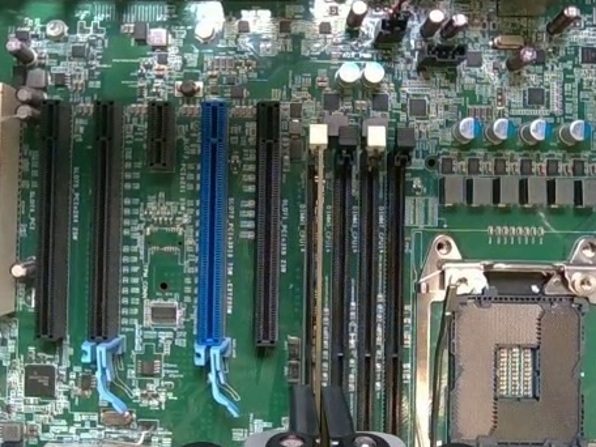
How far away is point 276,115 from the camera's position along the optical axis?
0.194m

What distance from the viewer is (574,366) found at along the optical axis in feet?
0.660

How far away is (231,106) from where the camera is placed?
0.653 ft

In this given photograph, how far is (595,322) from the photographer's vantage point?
0.202 meters

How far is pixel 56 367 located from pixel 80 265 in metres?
0.041

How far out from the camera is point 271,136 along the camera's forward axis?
19.5 centimetres

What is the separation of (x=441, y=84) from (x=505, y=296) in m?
0.085

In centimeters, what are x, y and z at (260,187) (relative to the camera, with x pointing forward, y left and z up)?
(19.6, 1.4, 1.4)

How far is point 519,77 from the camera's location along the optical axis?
20.2cm

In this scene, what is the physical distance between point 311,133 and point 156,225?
0.070 meters

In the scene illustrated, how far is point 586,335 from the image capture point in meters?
0.202

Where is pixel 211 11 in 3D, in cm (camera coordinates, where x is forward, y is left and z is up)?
(19.9, 3.4, 8.4)

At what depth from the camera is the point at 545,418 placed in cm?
20.0

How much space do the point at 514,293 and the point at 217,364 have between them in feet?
0.378

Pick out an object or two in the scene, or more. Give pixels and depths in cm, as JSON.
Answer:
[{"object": "empty processor socket", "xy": [516, 367], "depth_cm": 20.0}]
